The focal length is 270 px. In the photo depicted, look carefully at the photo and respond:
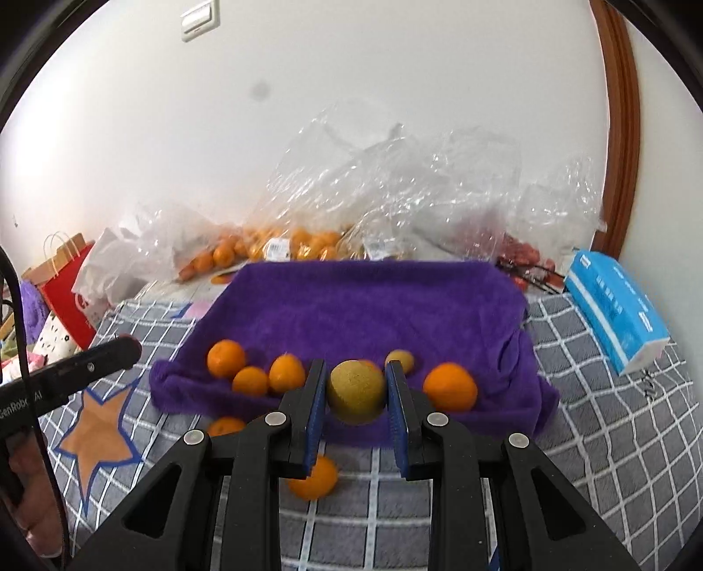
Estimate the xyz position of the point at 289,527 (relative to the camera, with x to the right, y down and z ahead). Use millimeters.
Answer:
(-47, 159, 134)

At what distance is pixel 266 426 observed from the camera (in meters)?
0.072

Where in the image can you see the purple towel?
(374, 308)

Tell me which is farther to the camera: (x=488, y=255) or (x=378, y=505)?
(x=488, y=255)

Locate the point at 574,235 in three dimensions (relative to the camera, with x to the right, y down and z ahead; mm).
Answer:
(368, -108, 339)

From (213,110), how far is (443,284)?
1.626ft

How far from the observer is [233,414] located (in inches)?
7.65

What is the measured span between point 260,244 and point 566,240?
515 mm

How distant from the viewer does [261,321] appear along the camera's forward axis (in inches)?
12.15

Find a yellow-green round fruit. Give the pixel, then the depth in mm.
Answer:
[357,391], 102 mm

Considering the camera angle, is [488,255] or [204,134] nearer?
[488,255]

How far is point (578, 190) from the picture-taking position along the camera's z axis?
290mm

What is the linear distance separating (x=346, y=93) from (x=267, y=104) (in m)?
0.135

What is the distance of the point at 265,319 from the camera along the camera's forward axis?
31.1cm

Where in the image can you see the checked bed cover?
(615, 431)

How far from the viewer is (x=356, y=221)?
398mm

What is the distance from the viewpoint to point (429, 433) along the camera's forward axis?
73mm

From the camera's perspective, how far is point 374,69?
1.019ft

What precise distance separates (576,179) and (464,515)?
46.6cm

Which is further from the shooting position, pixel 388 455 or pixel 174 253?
pixel 174 253
